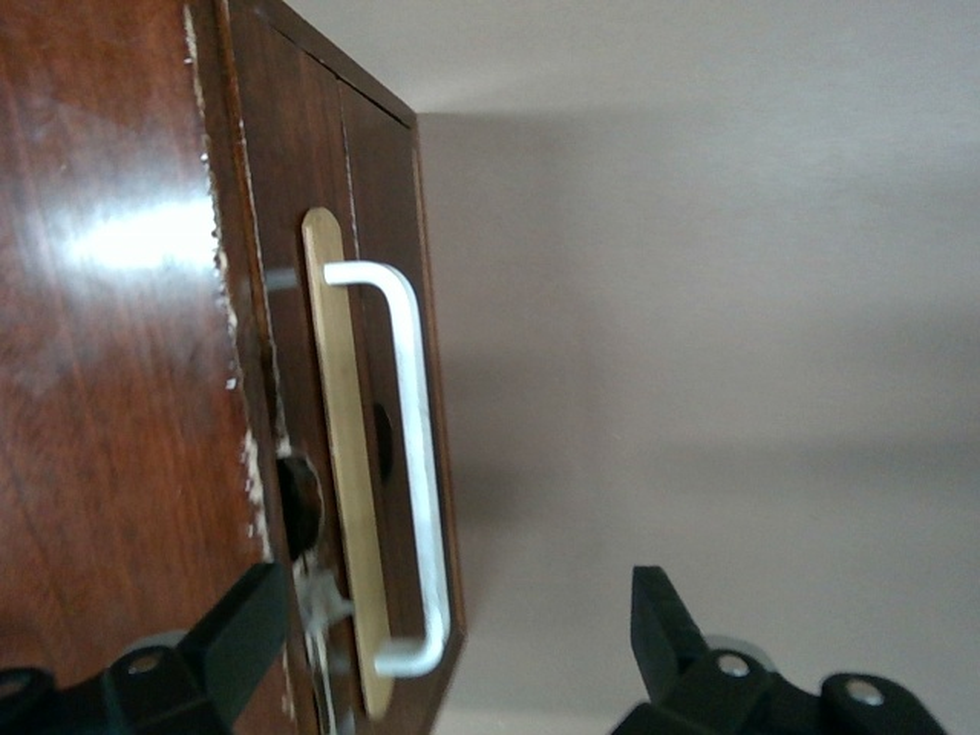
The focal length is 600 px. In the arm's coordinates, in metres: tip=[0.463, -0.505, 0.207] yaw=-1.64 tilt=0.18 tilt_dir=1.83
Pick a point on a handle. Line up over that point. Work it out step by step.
Handle: at (403, 657)
Where the gripper would land: (537, 424)
Offset right in the image ≈ -0.038 m
Offset up in the image ≈ -0.060 m
Image right, in the arm's axes = (cos(yaw), sin(yaw)) = (cos(-1.64), sin(-1.64)) = (-0.069, -0.998)
Image up, in the arm's axes = (-sin(yaw), cos(yaw)) = (0.998, -0.069)
Move = offset right * image right + offset up * image up = -0.038 * (-0.069, -0.998) + (-0.060) * (0.998, -0.069) = (-0.057, 0.042) m
Goal = tip + move = (0.463, -0.505) + (-0.057, 0.042) = (0.406, -0.463) m
Length of the move = sqrt((-0.057)^2 + 0.042^2) = 0.071 m
Already lined up (within 0.02 m)? 0.071 >= 0.02, so no
